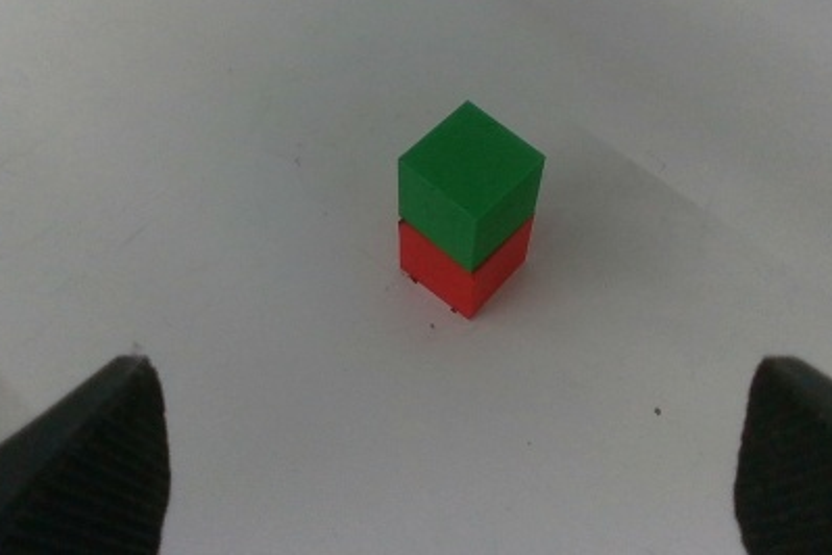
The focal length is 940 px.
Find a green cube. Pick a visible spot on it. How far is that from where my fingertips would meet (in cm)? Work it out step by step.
Where the fingertips would meet: pixel (455, 428), depth ~ 11.9 cm
Green cube: pixel (470, 172), depth ~ 42.6 cm
Forward = object depth - fingertip depth = 42.6 - 11.9 = 30.7 cm
Right of the fingertips ~ 2.4 cm
Down from the fingertips ~ -3.4 cm
Straight-line distance = sqrt(forward**2 + right**2 + down**2) = sqrt(30.7**2 + 2.4**2 + (-3.4)**2) = 31.0 cm
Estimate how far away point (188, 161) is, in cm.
56.1
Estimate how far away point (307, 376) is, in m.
0.49
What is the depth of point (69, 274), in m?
0.52
